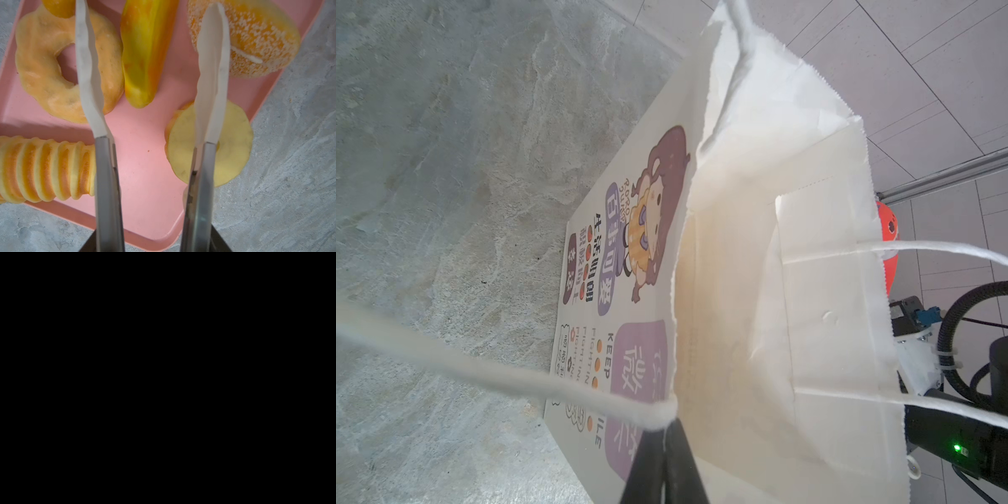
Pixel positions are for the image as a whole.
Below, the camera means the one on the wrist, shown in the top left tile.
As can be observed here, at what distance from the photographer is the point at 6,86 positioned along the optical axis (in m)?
0.138

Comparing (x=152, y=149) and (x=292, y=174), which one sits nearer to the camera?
(x=152, y=149)

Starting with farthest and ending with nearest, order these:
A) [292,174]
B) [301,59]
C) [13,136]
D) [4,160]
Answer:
[292,174] → [301,59] → [13,136] → [4,160]

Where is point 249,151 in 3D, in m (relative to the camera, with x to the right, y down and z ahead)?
(0.083, 0.025, 0.155)

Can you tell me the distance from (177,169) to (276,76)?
0.529ft

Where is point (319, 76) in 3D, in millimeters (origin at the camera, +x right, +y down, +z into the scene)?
(198, -60, 214)

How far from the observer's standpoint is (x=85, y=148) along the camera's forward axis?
0.146 meters

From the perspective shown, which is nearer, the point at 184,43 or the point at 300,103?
the point at 184,43

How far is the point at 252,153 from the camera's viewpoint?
0.705 feet

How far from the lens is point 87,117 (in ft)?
0.227

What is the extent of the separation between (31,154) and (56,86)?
6.8cm

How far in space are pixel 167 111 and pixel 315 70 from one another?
7.94 inches

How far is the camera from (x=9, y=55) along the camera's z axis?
0.433 feet

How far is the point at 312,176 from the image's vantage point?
24.1cm

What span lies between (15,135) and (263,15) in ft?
0.876

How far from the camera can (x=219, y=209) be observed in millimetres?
221

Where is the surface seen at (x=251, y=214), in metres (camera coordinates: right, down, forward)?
(0.134, 0.134, 0.233)

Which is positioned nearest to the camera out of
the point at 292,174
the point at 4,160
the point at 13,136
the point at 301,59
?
the point at 4,160

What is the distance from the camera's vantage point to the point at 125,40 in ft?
0.386

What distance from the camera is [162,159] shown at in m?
0.187

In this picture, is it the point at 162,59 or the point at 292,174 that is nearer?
the point at 162,59

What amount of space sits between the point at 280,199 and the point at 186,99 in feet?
0.715

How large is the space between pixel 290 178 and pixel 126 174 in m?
0.250
